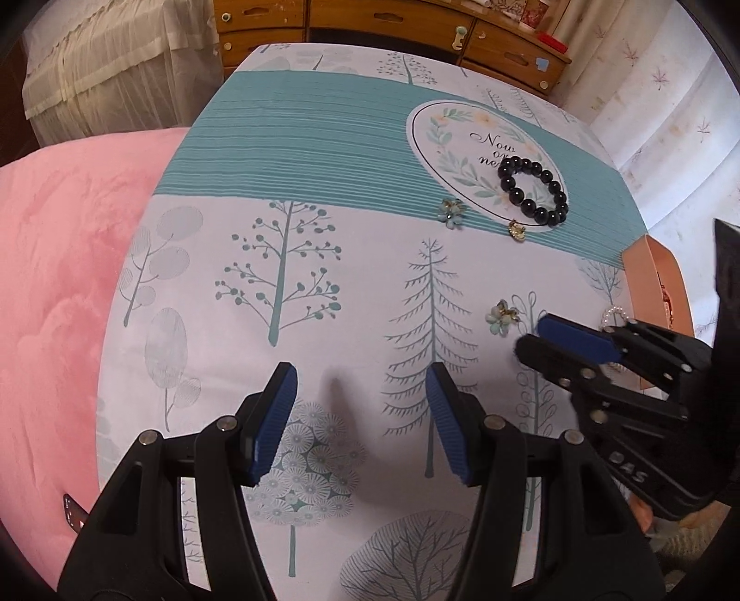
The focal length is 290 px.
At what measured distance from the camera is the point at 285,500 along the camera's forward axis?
13.0 cm

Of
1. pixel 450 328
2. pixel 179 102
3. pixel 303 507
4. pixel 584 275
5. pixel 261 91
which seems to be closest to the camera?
pixel 303 507

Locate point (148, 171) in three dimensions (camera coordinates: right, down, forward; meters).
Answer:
(-0.361, -0.201, 0.346)

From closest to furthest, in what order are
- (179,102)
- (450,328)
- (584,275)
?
1. (450,328)
2. (584,275)
3. (179,102)

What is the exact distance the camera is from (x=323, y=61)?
299 millimetres

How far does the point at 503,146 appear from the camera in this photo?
267 mm

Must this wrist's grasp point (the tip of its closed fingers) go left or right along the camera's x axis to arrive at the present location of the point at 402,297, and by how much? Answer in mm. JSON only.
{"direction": "right", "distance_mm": 26}

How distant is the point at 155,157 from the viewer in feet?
1.180

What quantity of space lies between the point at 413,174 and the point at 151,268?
0.226 metres

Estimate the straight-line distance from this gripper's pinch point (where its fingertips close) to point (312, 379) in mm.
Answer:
44

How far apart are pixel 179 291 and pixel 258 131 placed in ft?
0.555

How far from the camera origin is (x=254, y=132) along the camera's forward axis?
22.9 cm

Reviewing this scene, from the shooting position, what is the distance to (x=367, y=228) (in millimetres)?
201

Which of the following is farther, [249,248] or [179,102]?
[179,102]

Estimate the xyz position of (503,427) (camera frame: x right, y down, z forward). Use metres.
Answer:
(0.043, 0.042, 0.072)

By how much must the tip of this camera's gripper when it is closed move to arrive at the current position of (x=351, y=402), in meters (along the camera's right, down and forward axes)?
(-0.006, 0.031, 0.027)

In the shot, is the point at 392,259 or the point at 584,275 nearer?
the point at 392,259

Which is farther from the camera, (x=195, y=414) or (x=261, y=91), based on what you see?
(x=261, y=91)

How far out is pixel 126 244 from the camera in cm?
29.6

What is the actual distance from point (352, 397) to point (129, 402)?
6.13 inches

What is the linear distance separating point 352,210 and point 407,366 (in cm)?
11.8

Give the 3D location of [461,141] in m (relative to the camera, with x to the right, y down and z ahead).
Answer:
(0.105, -0.159, 0.258)

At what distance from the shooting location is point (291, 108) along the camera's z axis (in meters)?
0.248

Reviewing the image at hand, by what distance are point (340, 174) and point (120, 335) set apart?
21.3 cm

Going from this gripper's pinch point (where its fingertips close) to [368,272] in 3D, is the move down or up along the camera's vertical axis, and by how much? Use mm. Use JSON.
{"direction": "up", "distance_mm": 47}

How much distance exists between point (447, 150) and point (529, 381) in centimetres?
22.0

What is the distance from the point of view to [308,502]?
13.1cm
